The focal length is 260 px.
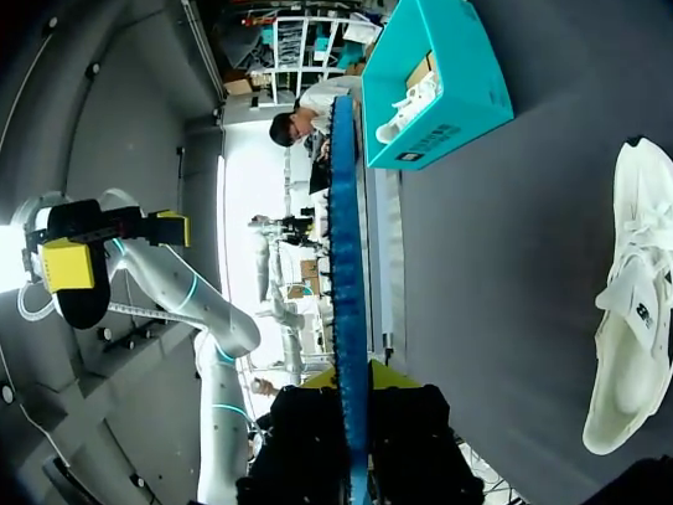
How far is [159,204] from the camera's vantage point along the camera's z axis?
3577mm

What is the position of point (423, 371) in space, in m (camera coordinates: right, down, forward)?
(0.248, 0.346, 0.670)

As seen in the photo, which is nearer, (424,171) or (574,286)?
(574,286)

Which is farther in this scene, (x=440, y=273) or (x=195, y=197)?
(x=195, y=197)

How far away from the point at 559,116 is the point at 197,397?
5788 millimetres

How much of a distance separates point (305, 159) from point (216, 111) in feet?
6.979

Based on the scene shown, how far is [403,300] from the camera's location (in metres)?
0.802

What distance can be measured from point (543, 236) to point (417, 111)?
0.325 m

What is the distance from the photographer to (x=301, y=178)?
178.72 inches

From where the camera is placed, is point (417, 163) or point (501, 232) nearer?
point (501, 232)

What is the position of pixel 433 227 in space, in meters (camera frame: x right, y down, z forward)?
(0.233, -0.062, 0.600)

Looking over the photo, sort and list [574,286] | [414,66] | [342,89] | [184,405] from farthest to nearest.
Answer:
[184,405], [342,89], [414,66], [574,286]

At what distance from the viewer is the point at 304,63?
323.5 cm

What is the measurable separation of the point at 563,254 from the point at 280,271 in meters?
2.391

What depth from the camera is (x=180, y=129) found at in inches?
157.16

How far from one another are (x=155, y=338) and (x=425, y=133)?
3.513 m

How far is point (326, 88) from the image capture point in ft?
4.446

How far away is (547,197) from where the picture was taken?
263 mm

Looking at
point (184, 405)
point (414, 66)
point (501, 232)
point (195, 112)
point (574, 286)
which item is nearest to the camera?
point (574, 286)

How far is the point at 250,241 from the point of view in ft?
5.187

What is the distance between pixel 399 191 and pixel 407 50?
437 millimetres

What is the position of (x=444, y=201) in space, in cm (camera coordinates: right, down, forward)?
(23.9, -11.7, 54.1)

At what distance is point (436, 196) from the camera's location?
570 millimetres
